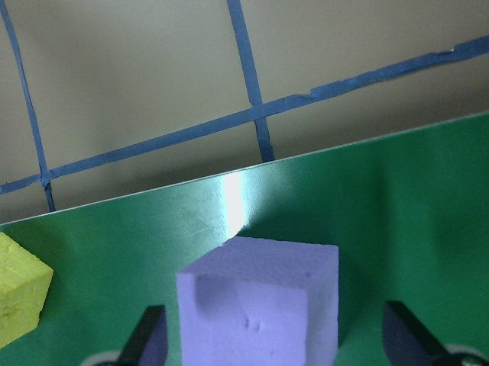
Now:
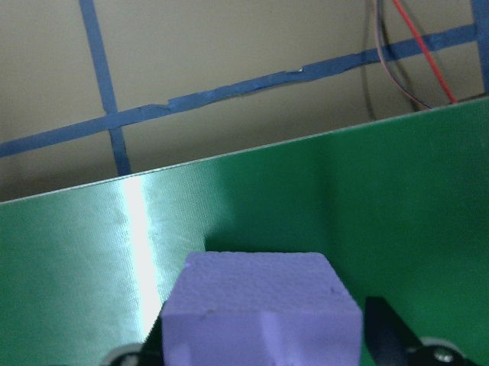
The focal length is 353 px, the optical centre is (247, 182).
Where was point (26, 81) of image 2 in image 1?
[181, 81]
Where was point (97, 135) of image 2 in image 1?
[243, 125]
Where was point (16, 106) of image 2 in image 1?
[173, 103]
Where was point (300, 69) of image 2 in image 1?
[451, 49]
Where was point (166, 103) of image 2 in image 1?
[309, 92]
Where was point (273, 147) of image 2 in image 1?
[444, 125]
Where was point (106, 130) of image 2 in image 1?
[252, 121]
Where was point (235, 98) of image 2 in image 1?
[379, 84]
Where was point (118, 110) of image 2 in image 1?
[263, 101]
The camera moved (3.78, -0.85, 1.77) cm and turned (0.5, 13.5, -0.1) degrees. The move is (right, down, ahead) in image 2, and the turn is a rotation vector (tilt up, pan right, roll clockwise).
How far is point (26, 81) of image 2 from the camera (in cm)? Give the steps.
In image 1: (181, 81)
Lens distortion: small
Corrected for the turn = (181, 81) rotated by (-0.5, -13.5, 0.1) degrees = (90, 77)
Parallax in x = 90 − 26 = 64 px
Pixels from centre = 90 − 247 = -157 px
Depth = (focal length × move right − pixels from centre × move ahead) / parallax = (353 × 3.78 − (-157) × 1.77) / 64 = (1334.34 − (-277.89)) / 64 = 1612.23 / 64 = 25.2 cm
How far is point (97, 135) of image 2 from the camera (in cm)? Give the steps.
In image 1: (243, 125)
Lens distortion: small
Corrected for the turn = (243, 125) rotated by (-0.5, -13.5, 0.1) degrees = (158, 126)
Parallax in x = 158 − 97 = 61 px
Pixels from centre = 158 − 247 = -89 px
Depth = (focal length × move right − pixels from centre × move ahead) / parallax = (353 × 3.78 − (-89) × 1.77) / 61 = (1334.34 − (-157.53)) / 61 = 1491.87 / 61 = 24.5 cm
